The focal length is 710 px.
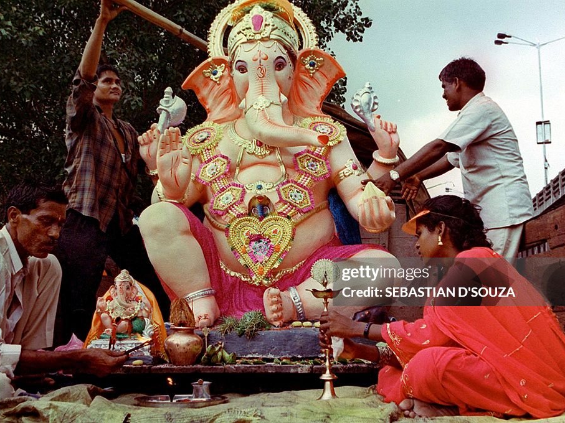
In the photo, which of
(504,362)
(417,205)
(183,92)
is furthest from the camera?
(183,92)

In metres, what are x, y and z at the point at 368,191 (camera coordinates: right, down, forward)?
(0.49, -0.11, 4.02)

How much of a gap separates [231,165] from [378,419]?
215cm

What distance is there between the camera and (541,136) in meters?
4.33

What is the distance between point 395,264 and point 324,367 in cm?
96

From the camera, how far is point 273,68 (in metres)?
4.43

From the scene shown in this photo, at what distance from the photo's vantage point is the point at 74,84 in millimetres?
4459

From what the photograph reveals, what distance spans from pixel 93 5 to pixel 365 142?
265 centimetres

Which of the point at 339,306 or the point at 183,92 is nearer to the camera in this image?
the point at 339,306

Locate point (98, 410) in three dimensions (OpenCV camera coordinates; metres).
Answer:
(-0.75, 0.81, 2.88)

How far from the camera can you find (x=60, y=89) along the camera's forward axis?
5938 millimetres

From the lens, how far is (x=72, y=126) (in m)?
4.58

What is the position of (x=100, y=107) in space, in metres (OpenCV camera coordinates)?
(-1.26, -0.72, 4.89)

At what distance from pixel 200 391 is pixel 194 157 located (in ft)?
5.72

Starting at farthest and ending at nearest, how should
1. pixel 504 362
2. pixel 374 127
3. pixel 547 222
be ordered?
pixel 374 127, pixel 547 222, pixel 504 362

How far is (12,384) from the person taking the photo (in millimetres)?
3165

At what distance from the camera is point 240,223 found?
4.27 meters

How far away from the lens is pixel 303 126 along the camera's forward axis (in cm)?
447

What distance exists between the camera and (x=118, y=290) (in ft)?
12.4

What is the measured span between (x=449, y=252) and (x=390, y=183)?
1.07m

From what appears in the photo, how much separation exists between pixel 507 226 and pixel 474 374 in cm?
136

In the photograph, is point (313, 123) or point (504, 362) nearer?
point (504, 362)
